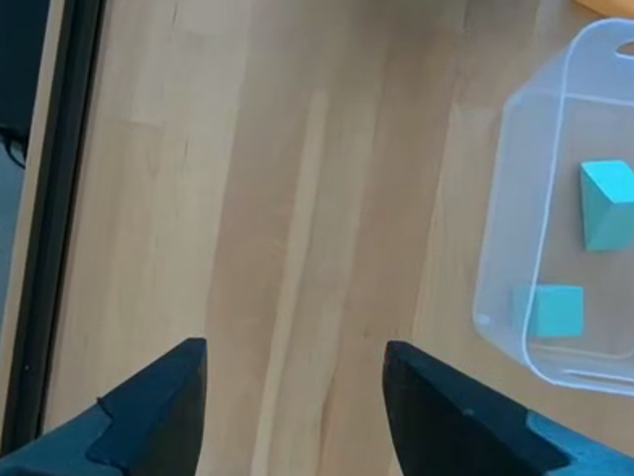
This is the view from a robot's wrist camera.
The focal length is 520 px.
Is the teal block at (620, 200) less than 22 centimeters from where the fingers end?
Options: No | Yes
No
